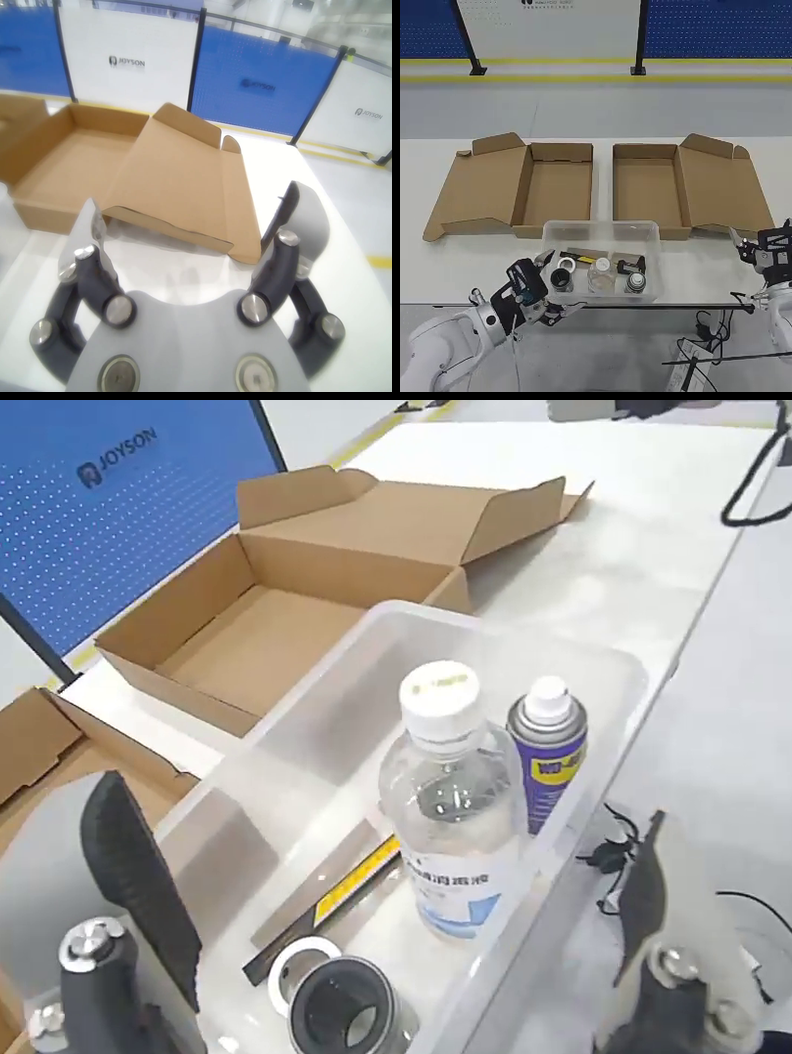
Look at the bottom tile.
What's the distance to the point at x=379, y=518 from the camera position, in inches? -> I'd say 25.3 in.
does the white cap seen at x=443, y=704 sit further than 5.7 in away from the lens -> yes
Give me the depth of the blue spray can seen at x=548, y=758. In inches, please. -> The depth is 10.9 in.
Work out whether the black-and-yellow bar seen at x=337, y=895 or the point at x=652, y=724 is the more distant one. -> Probably the point at x=652, y=724.
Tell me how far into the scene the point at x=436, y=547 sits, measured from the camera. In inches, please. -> Estimated at 20.6 in.
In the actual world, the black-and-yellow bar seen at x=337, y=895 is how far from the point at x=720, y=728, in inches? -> Close to 48.8 in.
